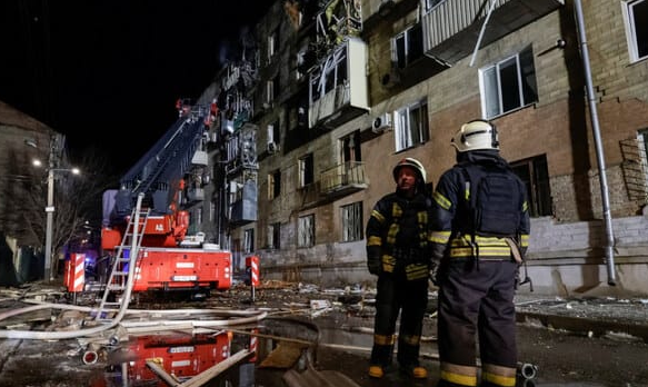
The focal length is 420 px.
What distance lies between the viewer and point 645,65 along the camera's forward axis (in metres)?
8.95

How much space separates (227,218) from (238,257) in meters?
2.88

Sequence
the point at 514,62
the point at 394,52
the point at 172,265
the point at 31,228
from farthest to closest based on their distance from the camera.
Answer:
1. the point at 31,228
2. the point at 394,52
3. the point at 514,62
4. the point at 172,265

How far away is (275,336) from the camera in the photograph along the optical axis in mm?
5705

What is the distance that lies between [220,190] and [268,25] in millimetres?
11174

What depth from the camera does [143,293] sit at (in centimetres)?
1169

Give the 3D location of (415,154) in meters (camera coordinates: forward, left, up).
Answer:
(14.28, -3.05, 1.33)

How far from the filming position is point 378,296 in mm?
4065

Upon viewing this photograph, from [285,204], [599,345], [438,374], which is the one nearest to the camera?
[438,374]

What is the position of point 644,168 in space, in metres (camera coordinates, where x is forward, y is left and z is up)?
(8.79, -6.46, 0.51)

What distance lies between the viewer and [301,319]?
23.5 ft

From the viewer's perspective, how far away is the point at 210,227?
29.0 m

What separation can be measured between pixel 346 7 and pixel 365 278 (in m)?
11.1

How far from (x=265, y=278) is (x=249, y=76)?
509 inches

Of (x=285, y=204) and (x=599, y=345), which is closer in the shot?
(x=599, y=345)

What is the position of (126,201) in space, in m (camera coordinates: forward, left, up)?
(27.87, 13.32, -0.55)

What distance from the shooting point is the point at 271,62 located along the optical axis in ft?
80.7

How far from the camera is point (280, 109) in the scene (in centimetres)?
2296

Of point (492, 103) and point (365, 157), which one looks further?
point (365, 157)

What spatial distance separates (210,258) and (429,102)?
8542mm

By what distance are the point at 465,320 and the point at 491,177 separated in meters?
1.04

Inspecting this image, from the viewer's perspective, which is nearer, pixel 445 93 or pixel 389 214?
pixel 389 214

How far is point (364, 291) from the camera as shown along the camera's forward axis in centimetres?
1296
